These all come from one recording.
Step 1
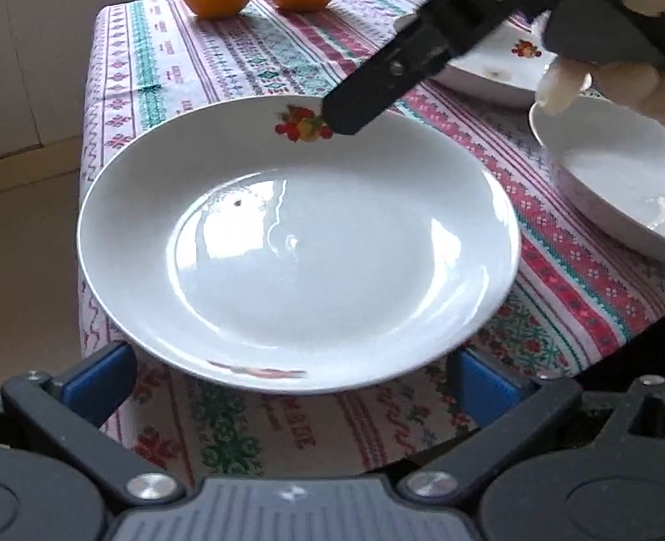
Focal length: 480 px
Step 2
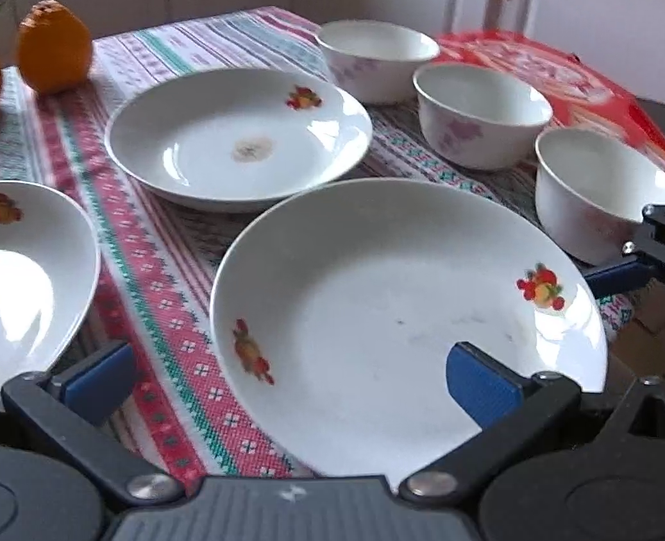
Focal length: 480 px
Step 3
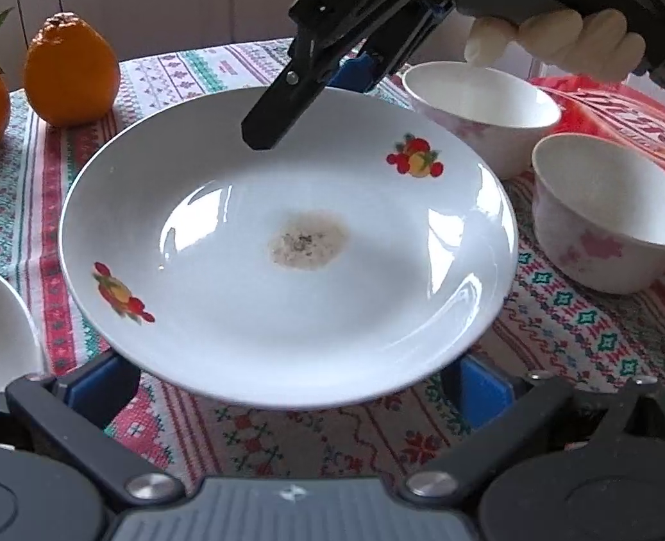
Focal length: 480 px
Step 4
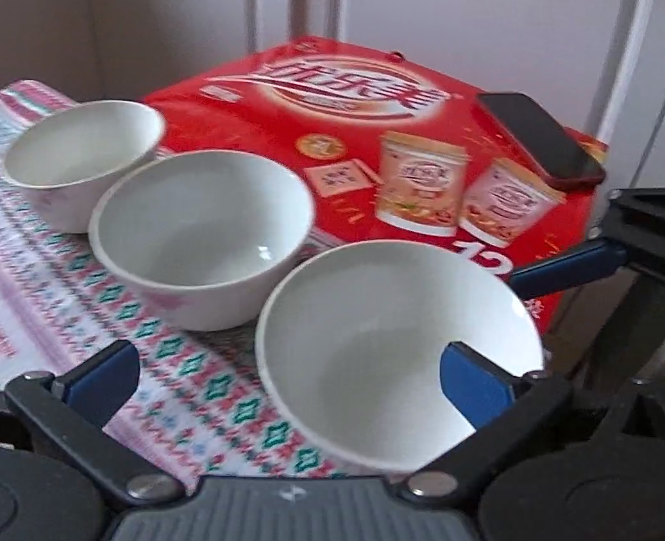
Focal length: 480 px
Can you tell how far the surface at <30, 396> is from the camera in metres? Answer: Approximately 0.083 m.
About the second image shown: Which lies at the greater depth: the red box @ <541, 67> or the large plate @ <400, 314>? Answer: The red box.
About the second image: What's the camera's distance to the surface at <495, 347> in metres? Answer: Approximately 0.224 m.
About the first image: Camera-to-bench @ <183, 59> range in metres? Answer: Approximately 0.366 m.
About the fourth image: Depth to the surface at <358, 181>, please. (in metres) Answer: Approximately 0.365 m.
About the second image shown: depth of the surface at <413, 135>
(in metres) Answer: Approximately 0.374 m.
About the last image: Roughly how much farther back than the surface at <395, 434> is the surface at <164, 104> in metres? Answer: Approximately 0.227 m.
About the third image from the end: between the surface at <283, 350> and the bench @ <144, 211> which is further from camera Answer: The bench @ <144, 211>.
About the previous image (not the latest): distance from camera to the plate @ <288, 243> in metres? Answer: Approximately 0.201 m.
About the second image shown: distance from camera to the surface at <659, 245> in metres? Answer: Approximately 0.194 m.
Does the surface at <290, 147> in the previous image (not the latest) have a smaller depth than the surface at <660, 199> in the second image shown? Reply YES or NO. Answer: YES.
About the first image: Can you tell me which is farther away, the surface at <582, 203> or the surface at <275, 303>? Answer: The surface at <582, 203>.
